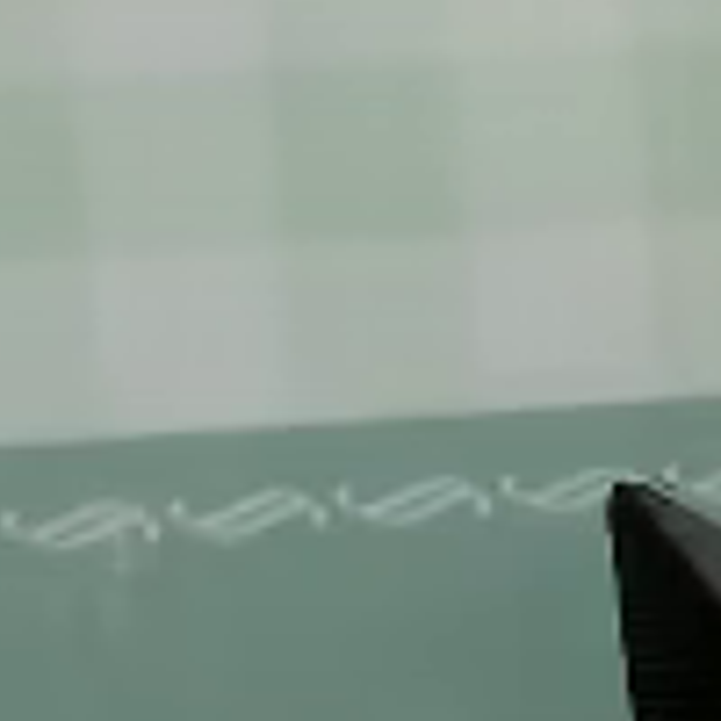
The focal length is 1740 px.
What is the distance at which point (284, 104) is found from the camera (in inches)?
14.00

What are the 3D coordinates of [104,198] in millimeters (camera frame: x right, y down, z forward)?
(-52, -33, 353)

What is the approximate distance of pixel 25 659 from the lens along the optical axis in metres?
0.358

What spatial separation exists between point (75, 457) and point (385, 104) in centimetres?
9.7

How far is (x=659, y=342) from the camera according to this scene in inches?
14.48

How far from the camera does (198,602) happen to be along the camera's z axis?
36.1 cm

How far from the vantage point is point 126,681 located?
360mm

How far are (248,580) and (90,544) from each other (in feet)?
0.110

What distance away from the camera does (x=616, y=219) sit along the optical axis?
0.365 m

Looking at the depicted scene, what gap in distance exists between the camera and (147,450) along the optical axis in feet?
1.174

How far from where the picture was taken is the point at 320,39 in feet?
1.166

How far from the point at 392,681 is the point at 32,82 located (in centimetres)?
14.5

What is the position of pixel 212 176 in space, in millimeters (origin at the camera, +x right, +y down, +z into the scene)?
(-30, -38, 355)

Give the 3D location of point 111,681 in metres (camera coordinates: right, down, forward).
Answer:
(-0.051, 0.066, 0.360)

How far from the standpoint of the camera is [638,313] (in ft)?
1.204

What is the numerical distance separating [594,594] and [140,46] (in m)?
0.149
